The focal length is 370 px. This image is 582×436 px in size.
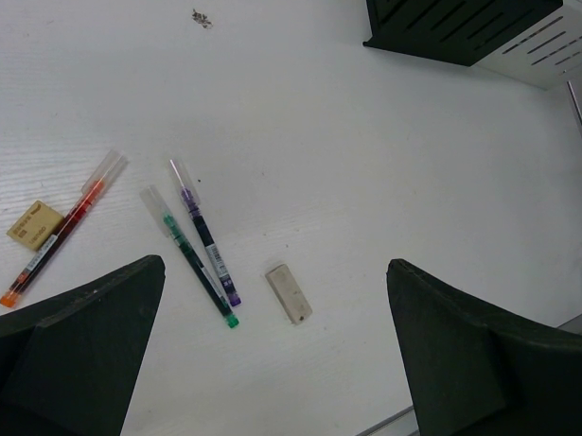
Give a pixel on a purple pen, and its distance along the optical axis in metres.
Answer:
[205, 234], 0.322 metres

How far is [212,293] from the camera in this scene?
1.032 feet

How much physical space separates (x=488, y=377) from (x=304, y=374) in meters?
0.292

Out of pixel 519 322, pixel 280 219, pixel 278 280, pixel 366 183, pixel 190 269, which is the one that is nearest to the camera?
pixel 519 322

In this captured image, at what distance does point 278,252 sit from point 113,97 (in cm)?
20.2

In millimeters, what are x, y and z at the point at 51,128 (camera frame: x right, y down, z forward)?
(-194, -73, 295)

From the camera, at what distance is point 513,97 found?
566mm

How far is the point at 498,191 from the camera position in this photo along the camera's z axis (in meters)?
0.507

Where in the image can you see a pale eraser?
(290,294)

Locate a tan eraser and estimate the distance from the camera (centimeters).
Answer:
[35,223], 26.7 centimeters

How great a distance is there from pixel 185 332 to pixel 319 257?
0.475ft

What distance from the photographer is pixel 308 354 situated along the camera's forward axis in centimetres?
34.7

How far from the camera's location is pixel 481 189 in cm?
49.3

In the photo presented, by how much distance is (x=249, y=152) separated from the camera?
363mm

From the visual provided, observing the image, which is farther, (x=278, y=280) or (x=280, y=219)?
(x=280, y=219)

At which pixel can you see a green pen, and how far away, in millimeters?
(192, 256), 314 millimeters

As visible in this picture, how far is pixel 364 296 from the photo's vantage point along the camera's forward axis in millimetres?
385

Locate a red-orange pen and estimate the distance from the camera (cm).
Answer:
(63,226), 27.9 cm

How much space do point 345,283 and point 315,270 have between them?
0.121 ft

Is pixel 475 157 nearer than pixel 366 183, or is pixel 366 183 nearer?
pixel 366 183

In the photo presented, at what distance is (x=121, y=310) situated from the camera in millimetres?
113

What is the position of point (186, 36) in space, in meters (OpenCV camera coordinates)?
(-0.102, -0.178, 0.361)
